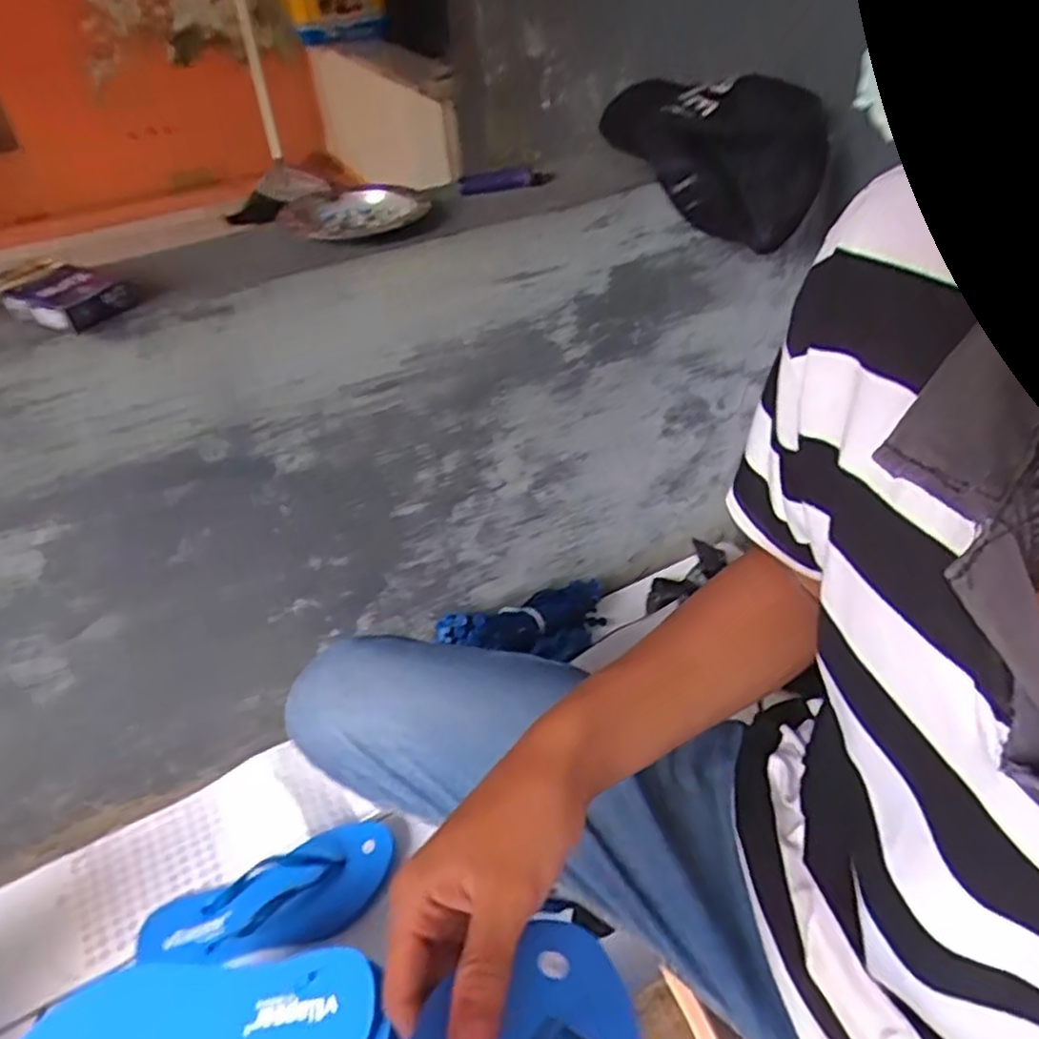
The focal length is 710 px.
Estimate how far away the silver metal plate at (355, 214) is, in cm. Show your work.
Edges: (279, 223), (430, 200)
True size: about 12.7 cm
Apparent size = sqrt((430 - 279)^2 + (223 - 200)^2) = 153 px
Depth = focal length * true size / apparent size = 710 * 12.7 / 153 = 58.9 cm
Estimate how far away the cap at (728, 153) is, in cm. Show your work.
Edges: (599, 129), (829, 129)
True size: about 22.2 cm
Apparent size = 829 - 599 = 230 px
Depth = focal length * true size / apparent size = 710 * 22.2 / 230 = 68.5 cm
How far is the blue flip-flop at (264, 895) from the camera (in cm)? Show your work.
Edges: (135, 960), (397, 842)
True size: about 27.6 cm
Apparent size = sqrt((397 - 135)^2 + (960 - 842)^2) = 287 px
Depth = focal length * true size / apparent size = 710 * 27.6 / 287 = 68.3 cm
